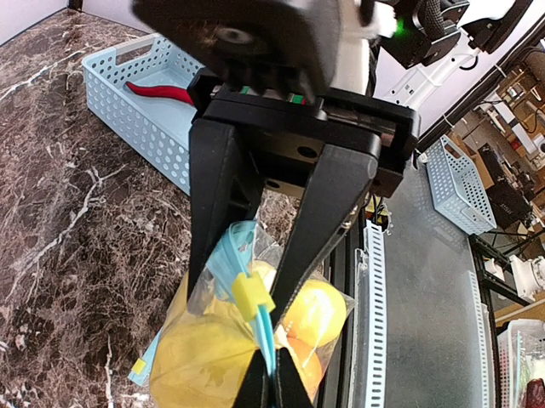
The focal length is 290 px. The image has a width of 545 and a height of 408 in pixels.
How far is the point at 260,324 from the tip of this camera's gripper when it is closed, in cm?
1.7

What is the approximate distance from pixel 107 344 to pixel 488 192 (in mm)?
3578

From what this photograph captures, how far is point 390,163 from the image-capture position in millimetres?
119

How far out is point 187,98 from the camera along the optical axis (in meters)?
0.451

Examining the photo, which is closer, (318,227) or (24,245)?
(318,227)

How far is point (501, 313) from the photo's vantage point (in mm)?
594

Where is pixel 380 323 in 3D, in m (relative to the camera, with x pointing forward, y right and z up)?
(0.400, 0.176, -0.182)

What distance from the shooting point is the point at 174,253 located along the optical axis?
1.075 ft

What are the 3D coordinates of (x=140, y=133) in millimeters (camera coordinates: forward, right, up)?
(336, -156, 89)

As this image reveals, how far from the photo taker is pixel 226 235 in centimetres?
11.3

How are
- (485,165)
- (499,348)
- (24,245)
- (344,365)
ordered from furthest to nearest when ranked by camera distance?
(485,165) > (499,348) > (344,365) > (24,245)

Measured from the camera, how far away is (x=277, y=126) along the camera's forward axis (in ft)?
0.346

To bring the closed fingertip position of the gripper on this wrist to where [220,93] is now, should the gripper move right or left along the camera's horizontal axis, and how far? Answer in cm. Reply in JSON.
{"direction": "left", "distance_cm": 2.1}

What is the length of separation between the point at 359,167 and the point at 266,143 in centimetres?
3.9

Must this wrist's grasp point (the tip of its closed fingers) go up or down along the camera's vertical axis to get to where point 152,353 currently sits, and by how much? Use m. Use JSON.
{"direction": "down", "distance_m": 0.085}

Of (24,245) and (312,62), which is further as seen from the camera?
(24,245)

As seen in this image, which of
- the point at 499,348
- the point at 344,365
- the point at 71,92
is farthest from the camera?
the point at 499,348

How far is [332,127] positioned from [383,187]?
5.1cm

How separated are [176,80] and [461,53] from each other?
1.554 ft

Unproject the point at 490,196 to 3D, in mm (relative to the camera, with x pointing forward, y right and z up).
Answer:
(2634, 2565, 96)

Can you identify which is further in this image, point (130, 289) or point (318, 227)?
point (130, 289)

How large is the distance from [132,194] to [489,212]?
86.7 centimetres

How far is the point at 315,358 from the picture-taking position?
25.7 cm

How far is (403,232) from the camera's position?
0.545 m

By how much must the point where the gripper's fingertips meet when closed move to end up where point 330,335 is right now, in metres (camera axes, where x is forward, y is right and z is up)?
(0.187, 0.066, -0.082)

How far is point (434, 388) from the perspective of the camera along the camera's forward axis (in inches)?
14.76

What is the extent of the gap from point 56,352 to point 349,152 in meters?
0.307
